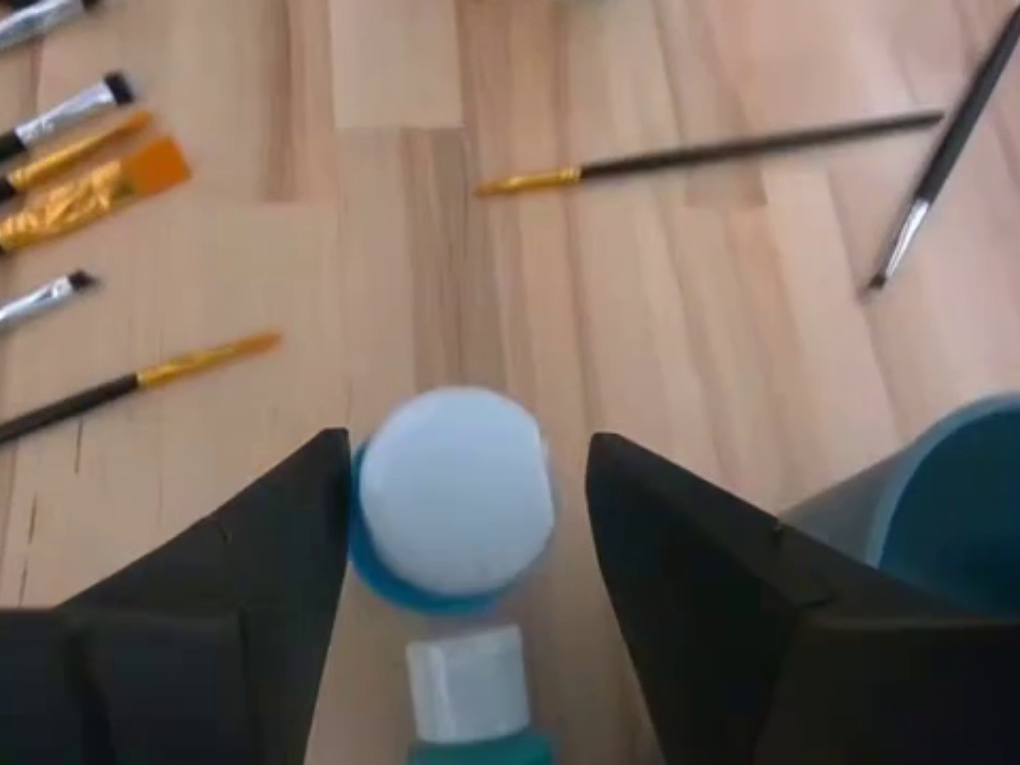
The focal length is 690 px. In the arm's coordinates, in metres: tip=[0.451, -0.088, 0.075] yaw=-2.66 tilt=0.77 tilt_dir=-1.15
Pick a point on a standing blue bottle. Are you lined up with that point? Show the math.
Standing blue bottle: pixel (453, 517)
Where the gripper would land if lowered vertically: (481, 502)
Offset right in the picture ~ -0.006 m
Offset up in the picture ~ -0.005 m
Picture right, in the arm's axes = (cos(yaw), sin(yaw)) = (cos(-2.66), sin(-2.66)) = (-0.886, -0.463)
Picture up, in the arm's axes = (-sin(yaw), cos(yaw)) = (0.463, -0.886)
Move = offset right * picture right + offset up * picture up = -0.006 * (-0.886, -0.463) + (-0.005) * (0.463, -0.886) = (0.003, 0.007) m
Target = tip + move = (0.451, -0.088) + (0.003, 0.007) = (0.454, -0.081) m
Length of the move = sqrt(0.003**2 + 0.007**2) = 0.008 m
Lined up (within 0.02 m)? 0.008 < 0.02, so yes
